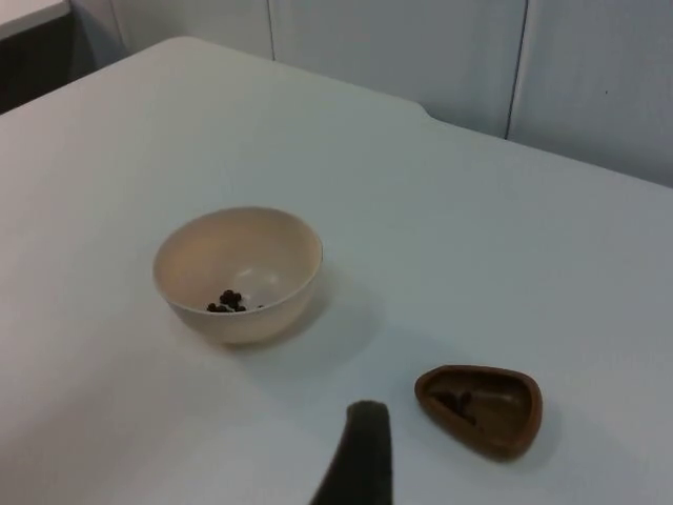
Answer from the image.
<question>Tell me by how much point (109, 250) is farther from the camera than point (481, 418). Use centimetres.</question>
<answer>Looks like 17.9 cm.</answer>
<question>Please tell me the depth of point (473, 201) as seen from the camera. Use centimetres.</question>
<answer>The depth is 71.2 cm.</answer>
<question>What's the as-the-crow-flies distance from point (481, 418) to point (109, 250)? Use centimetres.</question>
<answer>Just about 40.8 cm.</answer>
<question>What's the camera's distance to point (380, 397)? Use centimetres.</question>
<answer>Estimated at 51.0 cm.</answer>
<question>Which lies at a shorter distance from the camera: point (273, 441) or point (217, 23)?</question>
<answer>Point (273, 441) is closer.</answer>
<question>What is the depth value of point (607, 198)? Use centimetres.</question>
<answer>The camera is 70.8 cm from point (607, 198).</answer>
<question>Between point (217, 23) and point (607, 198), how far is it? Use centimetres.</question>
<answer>Somewhere around 67.0 cm.</answer>
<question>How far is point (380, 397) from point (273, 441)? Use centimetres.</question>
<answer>I get 9.0 cm.</answer>
